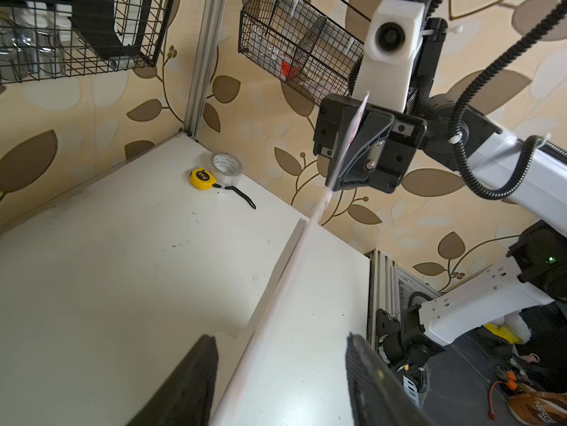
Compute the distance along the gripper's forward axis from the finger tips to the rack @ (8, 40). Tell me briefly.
To be level with the rack @ (8, 40), the gripper must still advance 5.6in.

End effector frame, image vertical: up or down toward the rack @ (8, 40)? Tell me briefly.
In the wrist camera frame, the gripper points at the rack @ (8, 40) by going up.

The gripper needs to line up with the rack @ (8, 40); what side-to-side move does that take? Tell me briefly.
The side-to-side move that centers the gripper on the rack @ (8, 40) is 7.8in left.

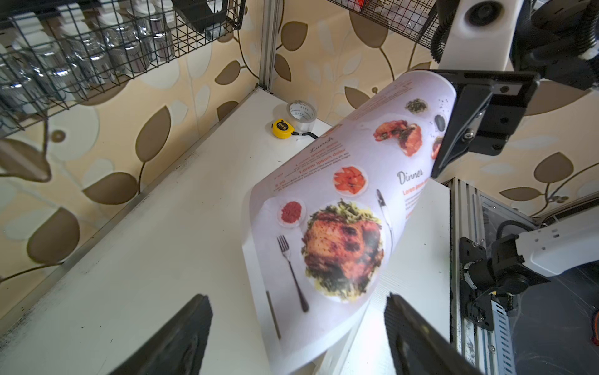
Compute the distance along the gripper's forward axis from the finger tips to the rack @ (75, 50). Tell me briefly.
To be level with the rack @ (75, 50), the gripper must still advance 4.0in.

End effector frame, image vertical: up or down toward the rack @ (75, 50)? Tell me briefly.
In the wrist camera frame, the gripper points at the rack @ (75, 50) by going up.

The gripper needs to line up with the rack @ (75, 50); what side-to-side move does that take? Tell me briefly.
The side-to-side move that centers the gripper on the rack @ (75, 50) is 5.9in left.

